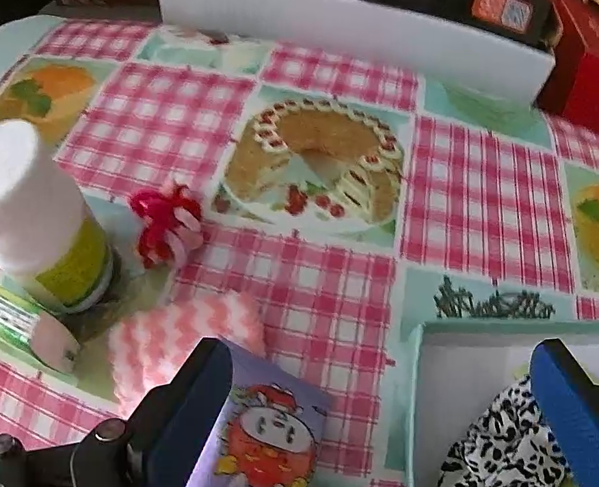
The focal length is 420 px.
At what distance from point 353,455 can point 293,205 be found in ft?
0.476

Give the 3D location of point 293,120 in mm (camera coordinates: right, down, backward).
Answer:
(-6, -85, -285)

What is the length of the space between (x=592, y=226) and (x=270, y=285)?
0.233 m

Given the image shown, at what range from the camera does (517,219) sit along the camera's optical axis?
254 millimetres

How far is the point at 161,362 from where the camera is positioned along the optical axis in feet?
0.607

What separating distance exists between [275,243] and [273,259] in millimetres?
11

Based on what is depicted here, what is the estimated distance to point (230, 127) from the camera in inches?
11.05

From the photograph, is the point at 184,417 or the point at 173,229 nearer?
the point at 184,417

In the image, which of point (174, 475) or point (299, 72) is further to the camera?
point (299, 72)

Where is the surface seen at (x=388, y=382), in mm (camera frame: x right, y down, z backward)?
(43, 71, -201)

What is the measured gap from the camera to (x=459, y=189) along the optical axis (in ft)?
0.868

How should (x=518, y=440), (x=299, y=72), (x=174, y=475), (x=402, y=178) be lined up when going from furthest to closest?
1. (x=299, y=72)
2. (x=402, y=178)
3. (x=518, y=440)
4. (x=174, y=475)

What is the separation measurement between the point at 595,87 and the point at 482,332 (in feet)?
1.106

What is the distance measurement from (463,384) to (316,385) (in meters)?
0.075

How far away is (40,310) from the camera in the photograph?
0.546 ft

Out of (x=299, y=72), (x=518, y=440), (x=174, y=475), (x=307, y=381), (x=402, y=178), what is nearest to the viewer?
(x=174, y=475)

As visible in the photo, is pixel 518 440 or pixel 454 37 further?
pixel 454 37

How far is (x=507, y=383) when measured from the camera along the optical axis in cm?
19.6

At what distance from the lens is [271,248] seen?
0.238m

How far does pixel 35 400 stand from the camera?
0.185 meters

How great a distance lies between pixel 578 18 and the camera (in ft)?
1.191

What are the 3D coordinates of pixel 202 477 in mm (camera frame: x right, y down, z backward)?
(-39, 85, -135)

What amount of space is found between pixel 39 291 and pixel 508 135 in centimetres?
33.0
